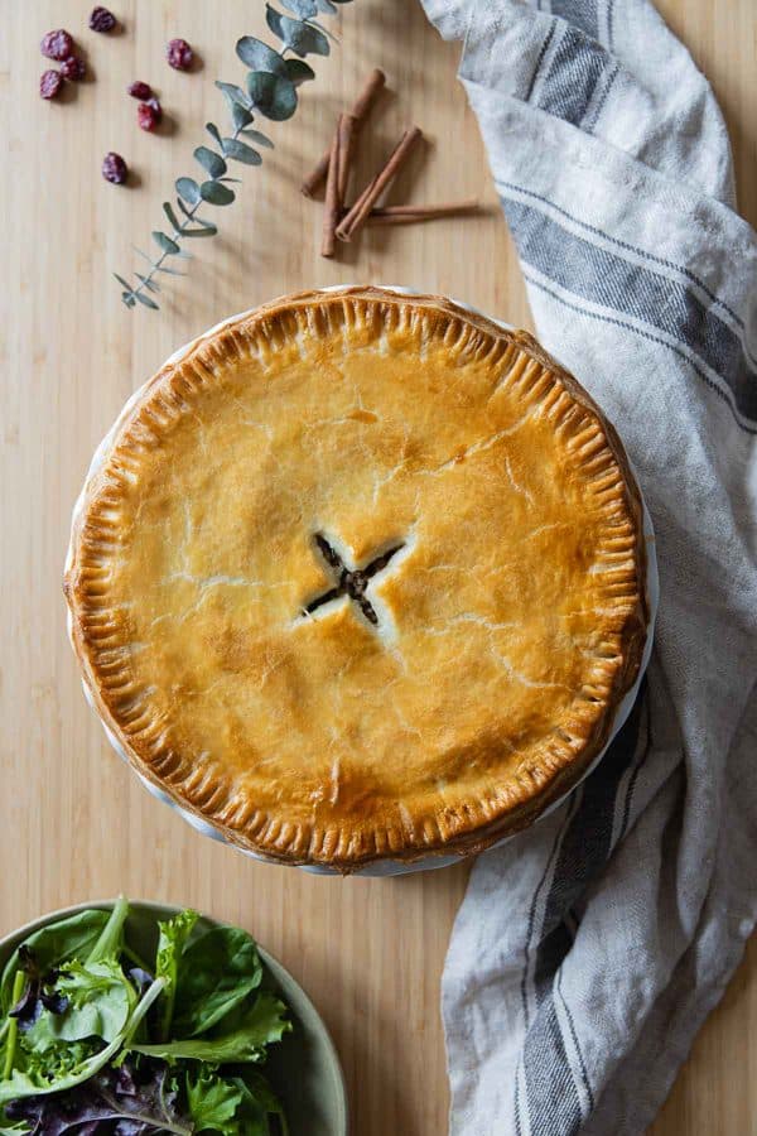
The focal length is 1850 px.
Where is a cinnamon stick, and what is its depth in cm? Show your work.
Pixel: (332, 197)
Edges: (327, 255), (341, 115)
Span in the image = sqrt((341 - 327)^2 + (255 - 115)^2) = 141 px
Real span ≈ 7.0 cm
Distance = focal length * real span / span in the image = 1850 * 7.0 / 141 = 91.8 cm
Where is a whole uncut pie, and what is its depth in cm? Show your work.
Pixel: (358, 581)
Edges: (76, 646), (641, 515)
Span in the image = sqrt((641 - 76)^2 + (646 - 515)^2) = 580 px
Real span ≈ 25.2 cm
Distance = focal length * real span / span in the image = 1850 * 25.2 / 580 = 80.4 cm
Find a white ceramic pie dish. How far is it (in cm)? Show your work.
Pixel: (379, 865)
Edges: (81, 491), (596, 764)
Span in the image = sqrt((596 - 81)^2 + (764 - 491)^2) = 583 px
Real span ≈ 25.9 cm
Distance = focal length * real span / span in the image = 1850 * 25.9 / 583 = 82.2 cm
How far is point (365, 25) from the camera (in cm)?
92.6
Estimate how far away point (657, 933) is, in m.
0.905
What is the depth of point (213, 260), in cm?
93.2
